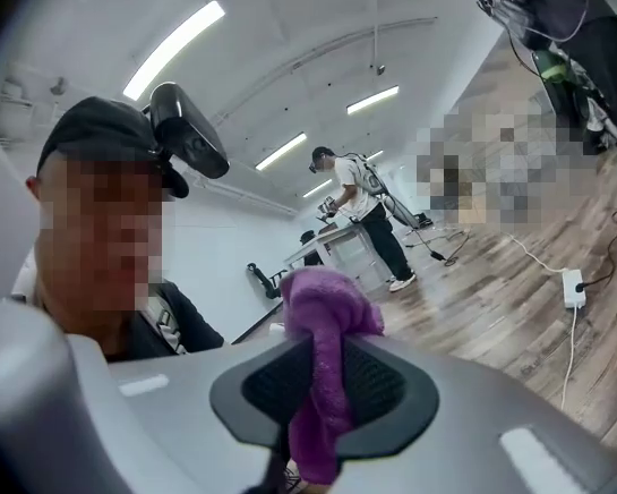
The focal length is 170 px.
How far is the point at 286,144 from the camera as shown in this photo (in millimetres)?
2944

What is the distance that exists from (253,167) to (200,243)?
2.29 metres

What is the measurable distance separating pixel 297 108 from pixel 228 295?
12.282 ft

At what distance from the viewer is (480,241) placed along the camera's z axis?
1108 mm

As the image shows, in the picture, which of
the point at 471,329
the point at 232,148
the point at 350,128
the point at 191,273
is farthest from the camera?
the point at 350,128

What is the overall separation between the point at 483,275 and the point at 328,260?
1.07m

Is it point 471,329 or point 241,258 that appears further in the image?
point 241,258

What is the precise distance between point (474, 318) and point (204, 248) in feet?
10.92

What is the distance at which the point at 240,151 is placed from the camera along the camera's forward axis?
3.42 meters

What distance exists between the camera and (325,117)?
345.0 centimetres

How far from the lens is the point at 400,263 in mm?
1430

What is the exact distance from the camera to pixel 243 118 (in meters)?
2.66

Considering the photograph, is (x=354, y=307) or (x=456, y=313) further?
(x=456, y=313)

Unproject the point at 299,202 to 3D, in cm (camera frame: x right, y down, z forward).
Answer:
(-33.9, -160.5, 607.9)

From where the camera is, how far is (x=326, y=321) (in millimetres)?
97

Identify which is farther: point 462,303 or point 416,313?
point 416,313

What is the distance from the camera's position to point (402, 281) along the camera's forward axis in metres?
1.39

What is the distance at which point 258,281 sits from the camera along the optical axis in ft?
11.05

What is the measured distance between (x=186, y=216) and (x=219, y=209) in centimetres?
83.2

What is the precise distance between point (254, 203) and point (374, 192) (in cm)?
372.1

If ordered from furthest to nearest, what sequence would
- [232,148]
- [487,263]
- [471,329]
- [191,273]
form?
[232,148] > [191,273] > [487,263] > [471,329]

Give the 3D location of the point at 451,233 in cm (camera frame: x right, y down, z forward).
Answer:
(191.4, -17.9, 185.8)

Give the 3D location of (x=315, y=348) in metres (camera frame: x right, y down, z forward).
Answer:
(0.003, 0.061, 0.095)
